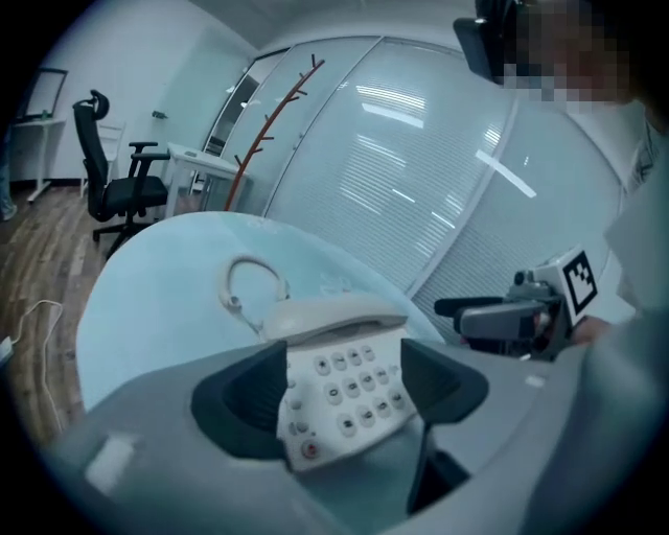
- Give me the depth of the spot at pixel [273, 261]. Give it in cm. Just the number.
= 33.0
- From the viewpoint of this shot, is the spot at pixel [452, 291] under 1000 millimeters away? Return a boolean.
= true
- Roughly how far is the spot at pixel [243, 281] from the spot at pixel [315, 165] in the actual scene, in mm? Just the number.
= 934
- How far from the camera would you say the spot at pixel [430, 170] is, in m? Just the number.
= 0.662
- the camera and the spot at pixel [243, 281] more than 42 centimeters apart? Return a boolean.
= false
